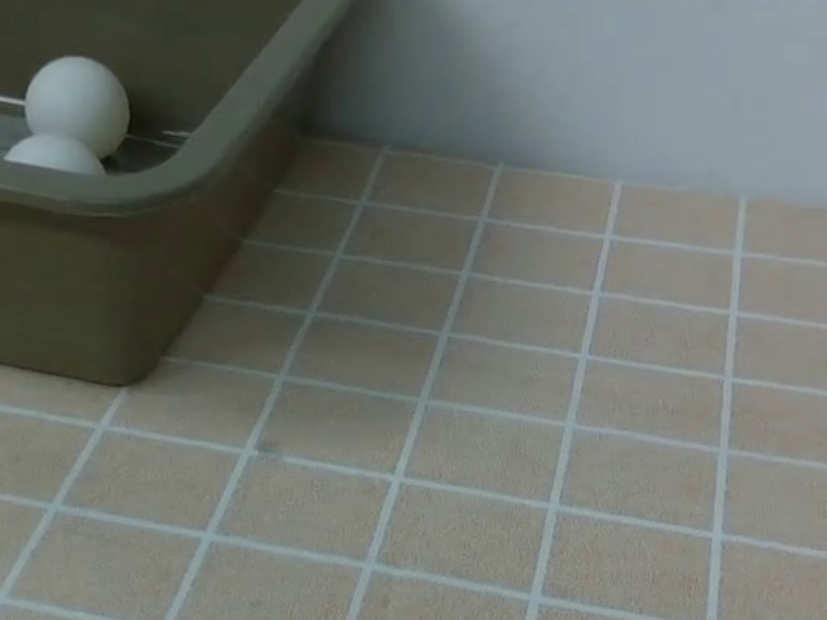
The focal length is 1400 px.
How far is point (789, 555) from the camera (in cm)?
40.7
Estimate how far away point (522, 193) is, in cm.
56.4
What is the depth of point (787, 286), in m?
0.515
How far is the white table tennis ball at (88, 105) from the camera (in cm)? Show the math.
Real size ≈ 3.9 cm
Edges: (30, 84), (129, 120)
Size in pixels = sqrt((129 - 30)^2 + (120 - 84)^2) = 105 px
Depth = focal length * real size / size in pixels = 1400 * 3.9 / 105 = 52.0 cm
